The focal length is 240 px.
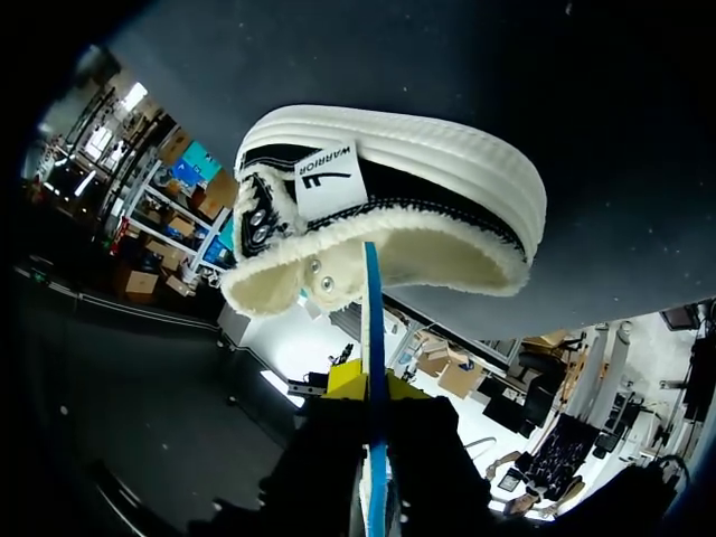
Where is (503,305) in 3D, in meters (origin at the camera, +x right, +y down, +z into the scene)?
(0.156, 0.024, 0.251)

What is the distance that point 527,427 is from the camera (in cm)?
171.6

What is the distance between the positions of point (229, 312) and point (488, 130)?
15.949ft

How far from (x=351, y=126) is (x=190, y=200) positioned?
10.142ft

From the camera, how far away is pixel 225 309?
4.001 metres

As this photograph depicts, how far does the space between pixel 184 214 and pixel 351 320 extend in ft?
8.673

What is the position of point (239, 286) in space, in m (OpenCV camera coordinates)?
(-0.078, 0.001, 0.121)

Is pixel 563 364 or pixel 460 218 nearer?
pixel 460 218

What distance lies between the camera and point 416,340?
158.1cm

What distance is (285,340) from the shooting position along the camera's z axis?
3.746m

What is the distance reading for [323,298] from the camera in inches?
6.72

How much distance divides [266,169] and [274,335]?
416.1 centimetres

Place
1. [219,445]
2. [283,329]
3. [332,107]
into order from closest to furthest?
1. [332,107]
2. [219,445]
3. [283,329]

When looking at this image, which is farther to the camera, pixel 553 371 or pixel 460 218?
pixel 553 371

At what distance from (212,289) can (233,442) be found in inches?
104.06

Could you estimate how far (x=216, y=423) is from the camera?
2.608 meters

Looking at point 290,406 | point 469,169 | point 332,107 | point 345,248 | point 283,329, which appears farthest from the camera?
point 283,329

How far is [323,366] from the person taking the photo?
137.53 inches

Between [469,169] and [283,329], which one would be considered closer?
[469,169]

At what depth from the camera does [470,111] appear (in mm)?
72

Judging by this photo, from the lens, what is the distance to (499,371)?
1202 millimetres

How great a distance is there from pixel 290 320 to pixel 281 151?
156.85 inches

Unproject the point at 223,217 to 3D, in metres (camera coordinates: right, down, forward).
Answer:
(-1.944, -0.881, 2.498)
